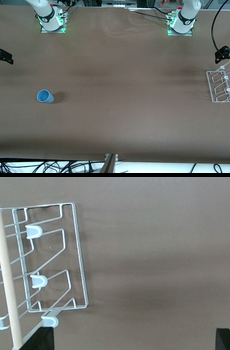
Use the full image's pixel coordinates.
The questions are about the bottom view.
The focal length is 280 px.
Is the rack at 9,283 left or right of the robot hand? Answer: left
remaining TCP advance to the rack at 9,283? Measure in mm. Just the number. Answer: 253
